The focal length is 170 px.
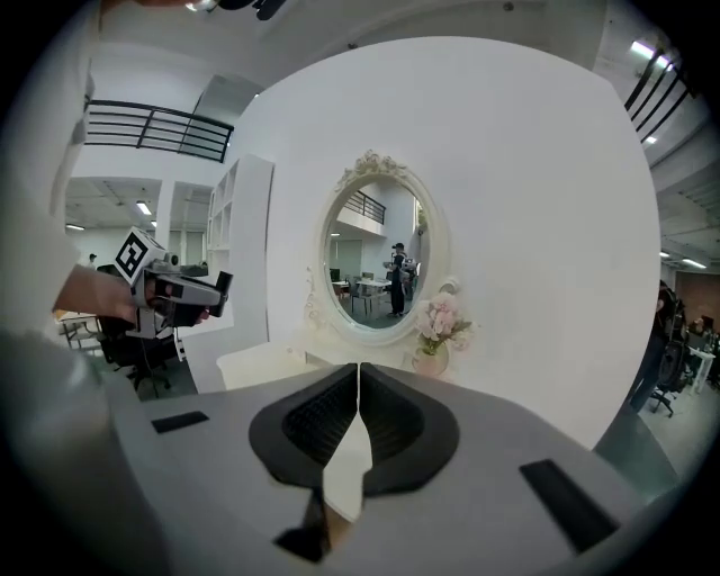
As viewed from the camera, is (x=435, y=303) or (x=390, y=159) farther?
(x=390, y=159)

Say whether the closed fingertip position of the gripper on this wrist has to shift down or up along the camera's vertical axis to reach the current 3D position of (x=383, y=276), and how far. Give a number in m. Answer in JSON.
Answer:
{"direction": "up", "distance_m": 0.091}

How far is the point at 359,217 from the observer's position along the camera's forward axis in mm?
682

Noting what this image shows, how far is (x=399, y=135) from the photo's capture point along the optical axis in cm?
51.2

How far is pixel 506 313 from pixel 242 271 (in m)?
1.392

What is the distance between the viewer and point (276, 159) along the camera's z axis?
3.424ft

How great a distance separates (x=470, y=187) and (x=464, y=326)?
409 mm

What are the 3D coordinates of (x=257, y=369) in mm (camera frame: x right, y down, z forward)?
(-441, 355, 618)

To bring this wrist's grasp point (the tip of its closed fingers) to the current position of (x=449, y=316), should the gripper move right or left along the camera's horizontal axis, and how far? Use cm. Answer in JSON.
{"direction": "right", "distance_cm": 20.4}

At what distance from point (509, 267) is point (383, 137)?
0.644 m

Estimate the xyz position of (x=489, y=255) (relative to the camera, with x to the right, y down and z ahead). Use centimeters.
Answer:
(36.6, -8.6, 41.6)

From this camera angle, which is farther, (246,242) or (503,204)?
(246,242)

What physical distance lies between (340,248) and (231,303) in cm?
86.4

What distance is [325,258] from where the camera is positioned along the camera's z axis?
781 mm

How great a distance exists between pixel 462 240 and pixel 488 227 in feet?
0.276

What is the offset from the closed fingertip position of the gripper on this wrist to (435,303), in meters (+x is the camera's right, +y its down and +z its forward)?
(0.186, -0.012, 0.281)

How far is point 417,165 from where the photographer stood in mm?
495

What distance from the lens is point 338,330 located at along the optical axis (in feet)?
2.428

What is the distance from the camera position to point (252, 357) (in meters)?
0.694

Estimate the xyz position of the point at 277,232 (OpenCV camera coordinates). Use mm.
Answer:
(-547, -351, 1025)

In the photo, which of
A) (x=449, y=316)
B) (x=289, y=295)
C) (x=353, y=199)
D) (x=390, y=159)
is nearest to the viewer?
(x=449, y=316)

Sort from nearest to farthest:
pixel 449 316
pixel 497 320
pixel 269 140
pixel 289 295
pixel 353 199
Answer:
pixel 449 316 → pixel 497 320 → pixel 353 199 → pixel 289 295 → pixel 269 140

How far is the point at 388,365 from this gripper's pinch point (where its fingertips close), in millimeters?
571

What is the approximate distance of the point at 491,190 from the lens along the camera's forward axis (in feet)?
1.284

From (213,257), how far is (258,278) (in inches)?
30.52

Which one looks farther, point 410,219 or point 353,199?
point 353,199

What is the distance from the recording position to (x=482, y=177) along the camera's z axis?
0.399 m
